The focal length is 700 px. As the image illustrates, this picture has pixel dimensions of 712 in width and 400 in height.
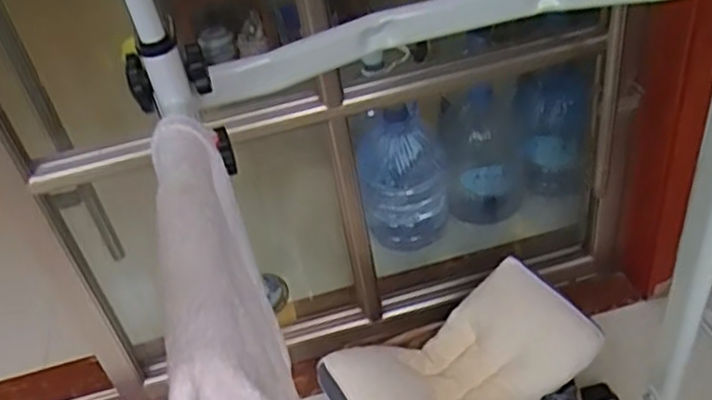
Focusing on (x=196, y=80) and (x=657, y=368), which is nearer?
(x=196, y=80)

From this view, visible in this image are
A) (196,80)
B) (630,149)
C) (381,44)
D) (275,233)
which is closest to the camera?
(196,80)

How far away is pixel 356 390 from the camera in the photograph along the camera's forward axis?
117.8 cm

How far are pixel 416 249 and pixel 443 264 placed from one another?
3.59 inches

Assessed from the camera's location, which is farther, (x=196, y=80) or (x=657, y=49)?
(x=657, y=49)

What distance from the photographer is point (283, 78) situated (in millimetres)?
673

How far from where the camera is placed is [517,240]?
1.795m

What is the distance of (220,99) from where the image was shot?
26.09 inches

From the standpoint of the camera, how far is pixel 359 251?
59.34 inches

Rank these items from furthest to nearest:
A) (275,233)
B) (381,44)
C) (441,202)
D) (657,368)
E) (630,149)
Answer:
(275,233)
(441,202)
(630,149)
(657,368)
(381,44)

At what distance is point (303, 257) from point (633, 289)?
90.1cm

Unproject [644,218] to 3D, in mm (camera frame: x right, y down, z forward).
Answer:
(626, 39, 1516)

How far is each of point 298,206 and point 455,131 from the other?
0.512 metres

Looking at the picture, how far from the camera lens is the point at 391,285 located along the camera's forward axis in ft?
5.541

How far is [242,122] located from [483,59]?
45.6 centimetres

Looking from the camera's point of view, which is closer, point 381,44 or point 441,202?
point 381,44

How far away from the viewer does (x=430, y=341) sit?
1444mm

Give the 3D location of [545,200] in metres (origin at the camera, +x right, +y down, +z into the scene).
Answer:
(0.490, 0.001, 1.812)

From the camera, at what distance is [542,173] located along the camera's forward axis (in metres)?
1.784

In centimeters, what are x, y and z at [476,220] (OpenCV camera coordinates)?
(30.5, 5.3, 177.5)

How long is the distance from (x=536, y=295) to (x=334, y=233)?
76.7cm

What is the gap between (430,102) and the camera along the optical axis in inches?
67.51

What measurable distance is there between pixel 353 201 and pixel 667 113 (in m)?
0.641
